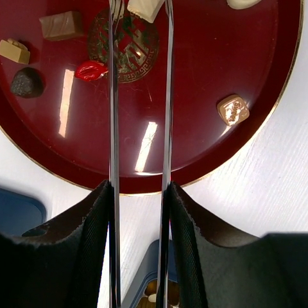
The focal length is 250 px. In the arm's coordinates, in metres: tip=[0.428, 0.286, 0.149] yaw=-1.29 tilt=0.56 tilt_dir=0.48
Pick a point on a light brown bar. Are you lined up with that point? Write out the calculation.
Light brown bar: pixel (61, 25)
Going straight down, the gripper lands at: (156, 134)
Error right in the picture ~ -0.085 m
Error up in the picture ~ 0.103 m
Picture right, in the arm's axes = (cos(yaw), sin(yaw)) = (cos(-1.29), sin(-1.29)) = (0.277, -0.961)
Picture up, in the arm's axes = (-sin(yaw), cos(yaw)) = (0.961, 0.277)
Move = error right * picture right + error up * picture up = -0.085 * (0.277, -0.961) + 0.103 * (0.961, 0.277) = (0.075, 0.110) m
Goal = tip + move = (0.428, 0.286) + (0.075, 0.110) = (0.503, 0.396) m
Distance to move = sqrt(0.075**2 + 0.110**2) = 0.133 m
Lined up (within 0.02 m)? 0.133 >= 0.02, so no
